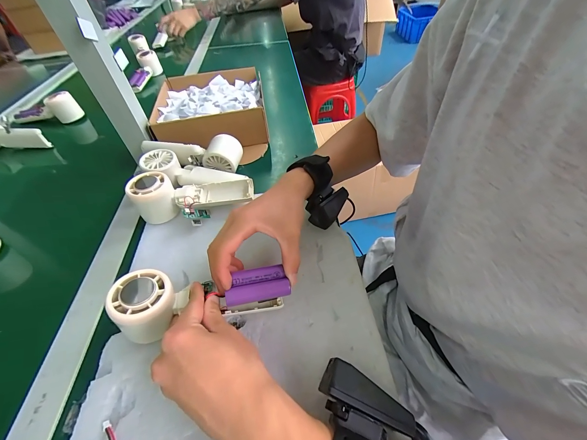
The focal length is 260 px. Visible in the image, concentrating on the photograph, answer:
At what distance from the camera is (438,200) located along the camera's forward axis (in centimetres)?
25.7

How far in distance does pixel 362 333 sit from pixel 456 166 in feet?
0.594

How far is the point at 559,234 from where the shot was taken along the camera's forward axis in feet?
0.513

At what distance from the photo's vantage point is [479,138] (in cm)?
20.6

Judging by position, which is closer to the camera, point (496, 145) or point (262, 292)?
point (496, 145)

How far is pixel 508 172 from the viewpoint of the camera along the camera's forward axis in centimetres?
18.8

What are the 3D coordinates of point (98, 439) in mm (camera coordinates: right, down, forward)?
(-164, 185, 220)

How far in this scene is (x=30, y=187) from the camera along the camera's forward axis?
617 mm

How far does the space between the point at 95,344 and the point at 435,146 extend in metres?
0.414

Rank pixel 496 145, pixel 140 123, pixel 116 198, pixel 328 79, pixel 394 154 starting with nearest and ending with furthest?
pixel 496 145 < pixel 394 154 < pixel 140 123 < pixel 116 198 < pixel 328 79

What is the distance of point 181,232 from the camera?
0.365 m

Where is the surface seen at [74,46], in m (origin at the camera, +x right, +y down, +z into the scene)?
(-0.283, -0.225, 0.339)

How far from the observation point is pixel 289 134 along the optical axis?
559 millimetres

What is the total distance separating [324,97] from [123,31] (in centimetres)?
102.7

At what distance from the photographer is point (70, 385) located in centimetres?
26.0

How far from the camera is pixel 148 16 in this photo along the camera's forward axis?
151.2 centimetres

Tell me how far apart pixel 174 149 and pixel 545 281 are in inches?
18.43

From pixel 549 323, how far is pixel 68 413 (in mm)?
391

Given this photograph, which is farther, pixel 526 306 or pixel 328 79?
pixel 328 79

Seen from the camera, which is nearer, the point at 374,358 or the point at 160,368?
the point at 160,368

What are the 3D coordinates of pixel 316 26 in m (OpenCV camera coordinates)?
(0.104, -0.888, 1.200)

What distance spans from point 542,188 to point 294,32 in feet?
5.289

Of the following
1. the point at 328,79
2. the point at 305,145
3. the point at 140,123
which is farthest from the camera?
the point at 328,79
